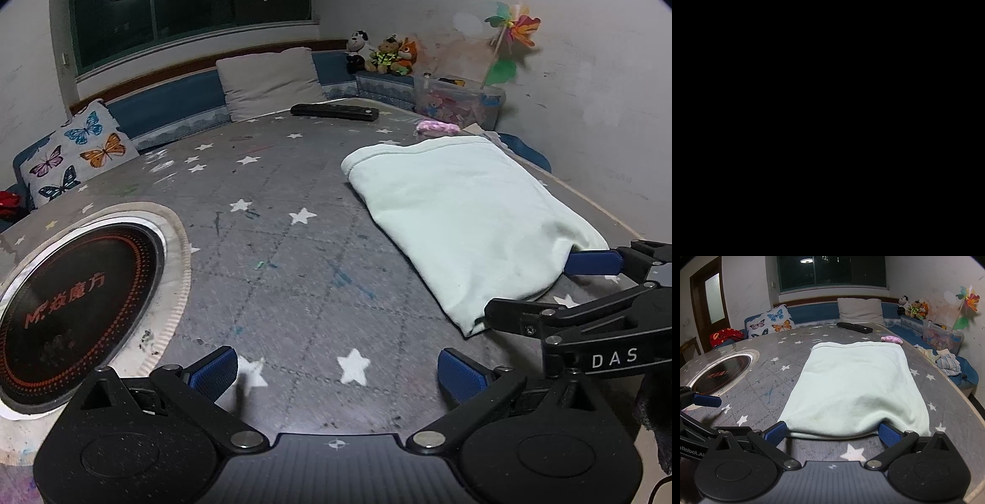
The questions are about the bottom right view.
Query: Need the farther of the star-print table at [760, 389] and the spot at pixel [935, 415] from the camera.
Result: The farther one is the star-print table at [760, 389].
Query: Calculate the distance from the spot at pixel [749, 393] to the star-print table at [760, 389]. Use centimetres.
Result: That's roughly 2.3 cm.
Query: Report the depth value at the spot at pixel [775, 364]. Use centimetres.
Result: 31.1 cm.
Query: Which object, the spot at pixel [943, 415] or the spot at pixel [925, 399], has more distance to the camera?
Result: The spot at pixel [925, 399] lies farther out.
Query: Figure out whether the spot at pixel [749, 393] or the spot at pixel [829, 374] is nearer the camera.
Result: Going with the spot at pixel [829, 374].
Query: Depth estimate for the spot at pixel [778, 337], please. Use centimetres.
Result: It's about 50.8 cm away.
